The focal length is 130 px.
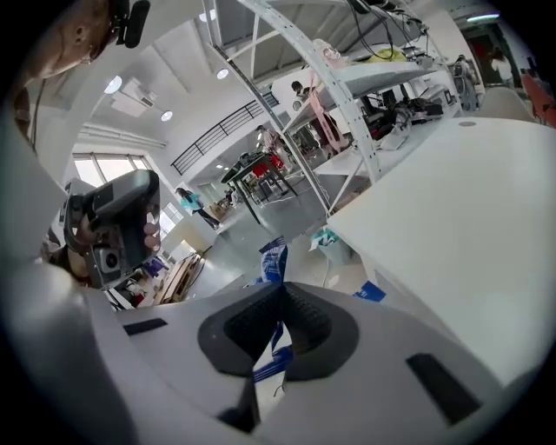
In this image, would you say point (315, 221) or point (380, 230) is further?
point (315, 221)

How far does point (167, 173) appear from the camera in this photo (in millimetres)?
4559

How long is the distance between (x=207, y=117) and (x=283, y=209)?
638.6 cm

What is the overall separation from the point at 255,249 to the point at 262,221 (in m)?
0.60

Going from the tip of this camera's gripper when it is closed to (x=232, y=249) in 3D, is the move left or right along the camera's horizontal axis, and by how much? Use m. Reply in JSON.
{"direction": "left", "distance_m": 0.684}

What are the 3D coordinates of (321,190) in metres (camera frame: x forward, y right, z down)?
(0.960, 0.294, -0.196)

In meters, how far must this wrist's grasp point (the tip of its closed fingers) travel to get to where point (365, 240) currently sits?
0.12

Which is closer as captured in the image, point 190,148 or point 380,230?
point 380,230

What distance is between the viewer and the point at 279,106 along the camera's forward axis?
5648 millimetres

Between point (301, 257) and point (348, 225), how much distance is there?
41.66 inches

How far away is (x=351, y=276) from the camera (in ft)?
2.71

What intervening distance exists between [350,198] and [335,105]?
0.75m

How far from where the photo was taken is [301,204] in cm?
155.7

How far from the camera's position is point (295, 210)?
1.52 metres

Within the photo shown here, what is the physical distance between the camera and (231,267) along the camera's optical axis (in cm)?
133.4

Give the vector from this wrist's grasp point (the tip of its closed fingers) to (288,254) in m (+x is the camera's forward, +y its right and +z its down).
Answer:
(1.023, 0.066, 0.278)

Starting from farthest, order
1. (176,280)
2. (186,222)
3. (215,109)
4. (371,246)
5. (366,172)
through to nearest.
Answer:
(215,109) > (186,222) > (176,280) > (366,172) > (371,246)

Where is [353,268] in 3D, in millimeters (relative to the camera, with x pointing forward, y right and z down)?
(868, 526, 382)

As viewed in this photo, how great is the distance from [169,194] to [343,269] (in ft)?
10.30

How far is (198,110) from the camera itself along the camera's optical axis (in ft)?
14.44

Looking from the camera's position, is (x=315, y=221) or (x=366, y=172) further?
(x=315, y=221)

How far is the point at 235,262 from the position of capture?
1374 mm

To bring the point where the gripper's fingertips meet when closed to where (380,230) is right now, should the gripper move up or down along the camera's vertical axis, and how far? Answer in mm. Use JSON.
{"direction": "up", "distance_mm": 35}

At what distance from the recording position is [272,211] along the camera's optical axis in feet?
6.48

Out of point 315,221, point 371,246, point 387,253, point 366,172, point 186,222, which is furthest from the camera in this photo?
point 186,222

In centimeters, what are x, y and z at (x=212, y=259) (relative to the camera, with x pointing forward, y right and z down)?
(190.4, -111.8, 68.6)

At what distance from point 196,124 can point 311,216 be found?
6913mm
